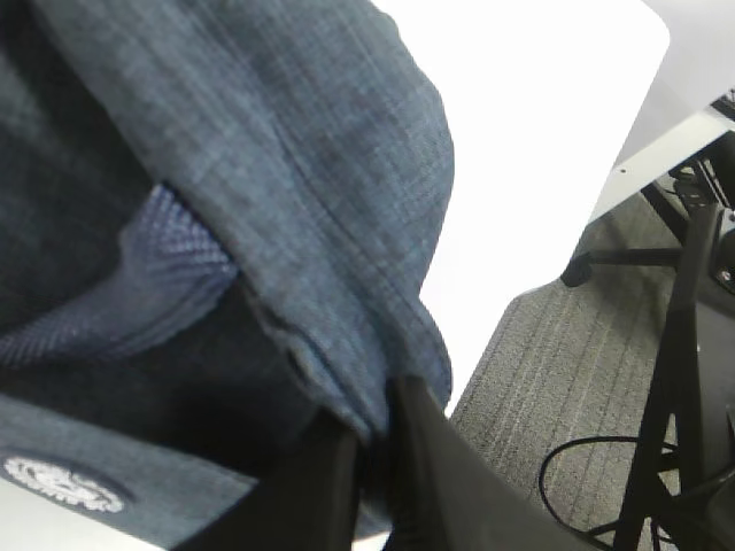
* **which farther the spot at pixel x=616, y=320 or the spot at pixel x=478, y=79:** the spot at pixel x=616, y=320
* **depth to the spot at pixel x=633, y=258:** 146.4 centimeters
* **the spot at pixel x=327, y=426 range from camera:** 9.3 centimeters
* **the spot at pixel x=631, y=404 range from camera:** 143.4 centimeters
